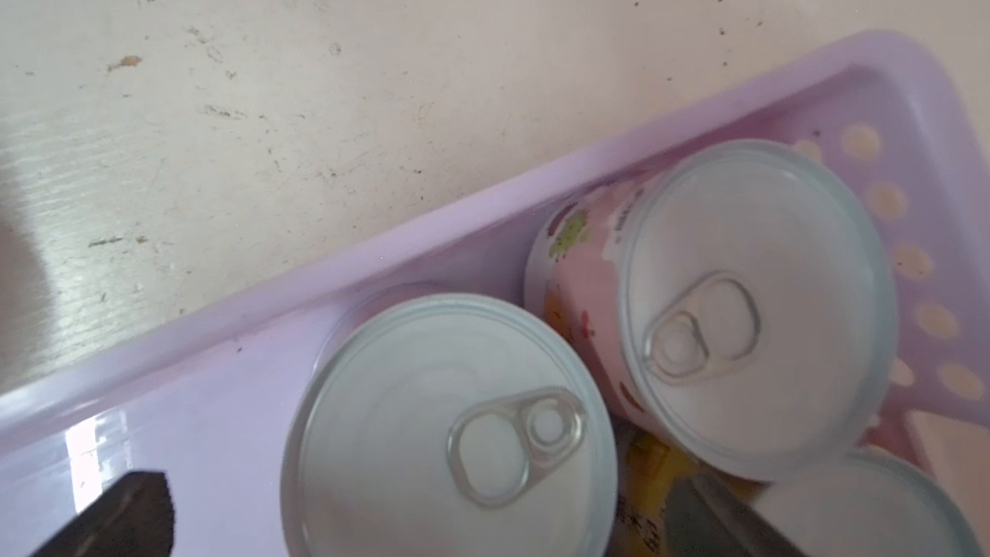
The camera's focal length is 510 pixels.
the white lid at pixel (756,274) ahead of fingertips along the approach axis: 4.5 cm
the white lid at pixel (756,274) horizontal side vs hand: right
